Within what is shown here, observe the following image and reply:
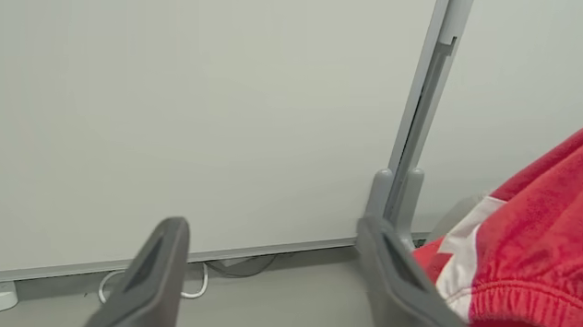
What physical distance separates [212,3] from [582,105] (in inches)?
33.64

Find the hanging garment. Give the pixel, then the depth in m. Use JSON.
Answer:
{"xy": [582, 313], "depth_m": 0.156}

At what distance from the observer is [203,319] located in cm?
77.1

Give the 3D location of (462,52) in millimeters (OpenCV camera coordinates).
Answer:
(312, -203, 836)

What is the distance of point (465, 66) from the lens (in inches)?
33.59

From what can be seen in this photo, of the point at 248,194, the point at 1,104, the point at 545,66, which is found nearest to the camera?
the point at 1,104

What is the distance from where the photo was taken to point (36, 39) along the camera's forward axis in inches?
22.73

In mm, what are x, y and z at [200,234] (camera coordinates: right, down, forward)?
(-162, 127, 795)

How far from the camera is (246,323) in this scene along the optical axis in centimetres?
77.5

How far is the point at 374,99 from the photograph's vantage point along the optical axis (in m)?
0.81

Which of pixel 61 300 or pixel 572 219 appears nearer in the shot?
pixel 572 219

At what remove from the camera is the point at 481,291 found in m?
0.18

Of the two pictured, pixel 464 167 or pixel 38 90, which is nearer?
pixel 38 90

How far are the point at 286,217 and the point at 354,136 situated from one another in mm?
198

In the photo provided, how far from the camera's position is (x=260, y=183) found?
0.80 meters

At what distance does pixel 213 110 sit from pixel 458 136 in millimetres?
511

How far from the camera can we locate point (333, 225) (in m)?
0.91

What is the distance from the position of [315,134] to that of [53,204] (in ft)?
1.44
